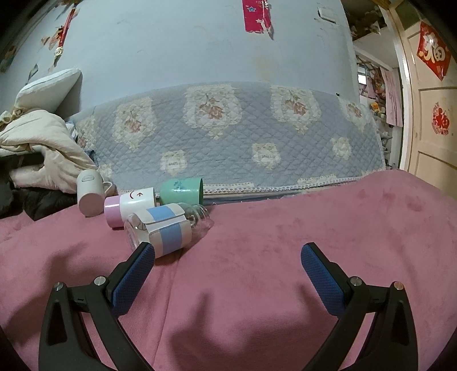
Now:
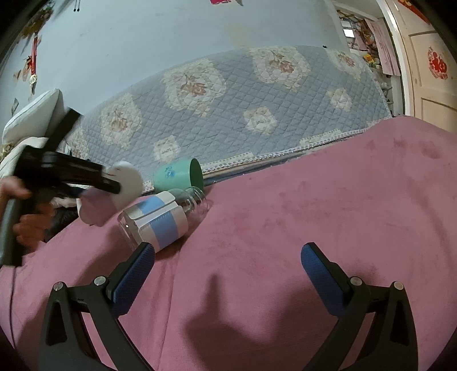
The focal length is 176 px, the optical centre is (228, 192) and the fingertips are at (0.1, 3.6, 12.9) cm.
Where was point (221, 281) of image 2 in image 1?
[223, 291]
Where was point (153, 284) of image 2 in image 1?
[151, 286]
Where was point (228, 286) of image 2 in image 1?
[229, 296]
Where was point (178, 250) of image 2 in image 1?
[177, 260]
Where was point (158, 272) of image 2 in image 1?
[156, 276]
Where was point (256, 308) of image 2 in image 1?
[255, 316]
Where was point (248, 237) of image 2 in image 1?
[248, 257]
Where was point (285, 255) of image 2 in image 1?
[280, 277]
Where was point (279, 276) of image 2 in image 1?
[275, 293]
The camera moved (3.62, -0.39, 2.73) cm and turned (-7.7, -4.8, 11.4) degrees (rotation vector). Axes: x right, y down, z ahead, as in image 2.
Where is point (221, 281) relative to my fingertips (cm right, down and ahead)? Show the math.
In image 1: (223, 291)
Lens distortion: too large to triangulate
Estimated depth ≈ 15.8 cm
Right of the camera ≈ -0.7 cm
Down from the camera ≈ 8.7 cm
Offset = (right, down, depth) - fingertips = (-0.7, 8.7, 15.8) - (0.1, 3.6, 12.9) = (-0.8, 5.1, 2.9) cm
Between the fingers? no
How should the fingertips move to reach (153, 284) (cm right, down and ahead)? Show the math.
In image 1: (151, 286)
Lens distortion: too large to triangulate
Estimated depth ≈ 18.1 cm
Right of the camera ≈ -9.2 cm
Down from the camera ≈ 11.3 cm
Offset = (right, down, depth) - fingertips = (-9.2, 11.3, 18.1) - (0.1, 3.6, 12.9) = (-9.3, 7.7, 5.2) cm
Between the fingers? no
